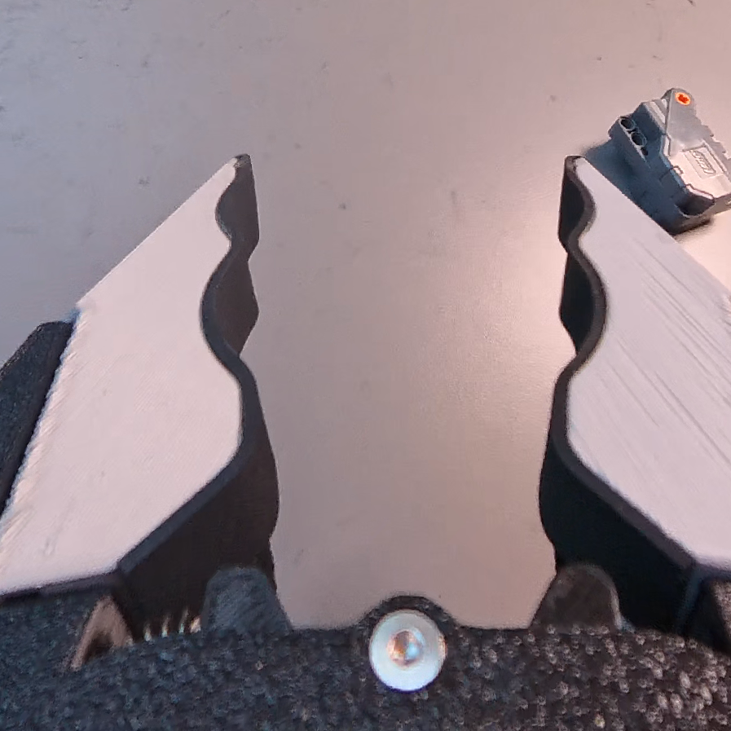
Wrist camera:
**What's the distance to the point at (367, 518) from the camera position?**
Approximately 184 mm.

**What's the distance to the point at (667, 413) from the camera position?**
Approximately 77 mm.

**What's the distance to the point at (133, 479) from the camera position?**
Approximately 75 mm.

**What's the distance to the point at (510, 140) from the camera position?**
Approximately 236 mm.

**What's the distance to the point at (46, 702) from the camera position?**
Approximately 57 mm.

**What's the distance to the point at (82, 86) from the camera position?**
Approximately 205 mm.

